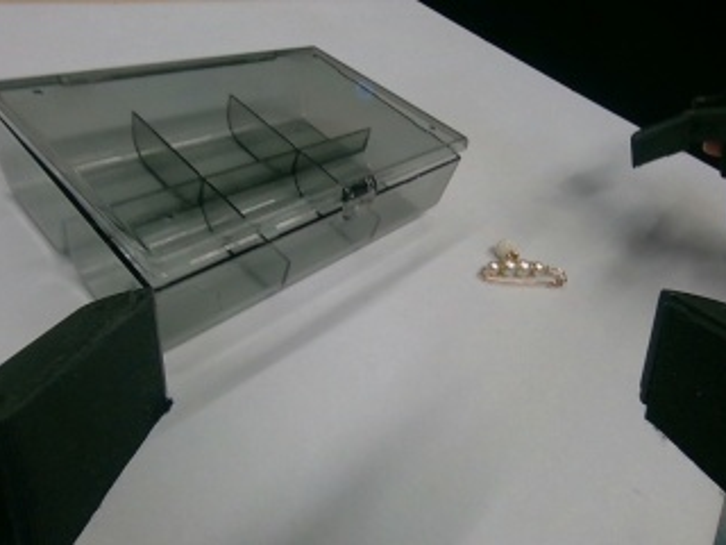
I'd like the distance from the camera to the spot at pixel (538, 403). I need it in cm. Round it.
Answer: 22
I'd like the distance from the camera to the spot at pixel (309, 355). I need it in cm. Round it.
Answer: 21
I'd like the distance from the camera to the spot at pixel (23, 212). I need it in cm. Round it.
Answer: 21
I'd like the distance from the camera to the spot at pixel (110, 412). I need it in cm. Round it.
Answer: 7
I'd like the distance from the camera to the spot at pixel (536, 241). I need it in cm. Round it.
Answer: 32
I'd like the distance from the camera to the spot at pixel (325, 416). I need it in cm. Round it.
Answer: 19
